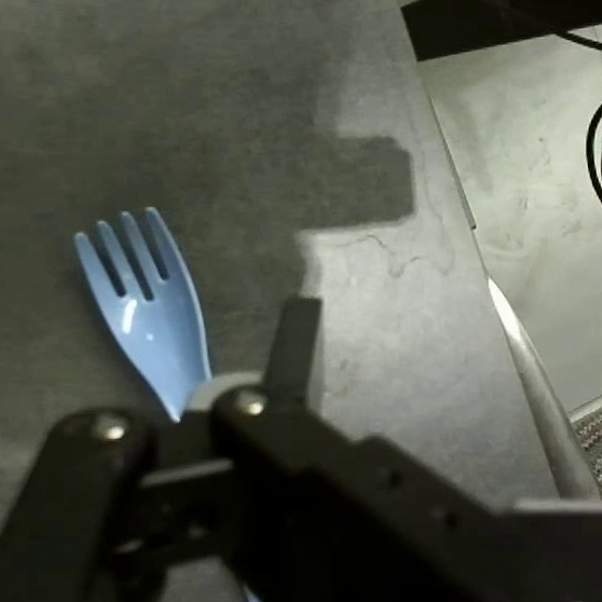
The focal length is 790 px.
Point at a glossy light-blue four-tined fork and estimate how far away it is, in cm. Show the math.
Position in the image: (160, 327)
Edges: (112, 331), (195, 294)
Apparent size = √((195 − 112)² + (331 − 294)²) = 91 px
Real size ≈ 2.6 cm
Distance from the camera = focal length × real size ÷ apparent size = 790 × 2.6 ÷ 91 = 22.6 cm
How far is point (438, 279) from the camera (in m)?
0.269
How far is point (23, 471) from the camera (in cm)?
23.6
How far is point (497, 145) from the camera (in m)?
1.290
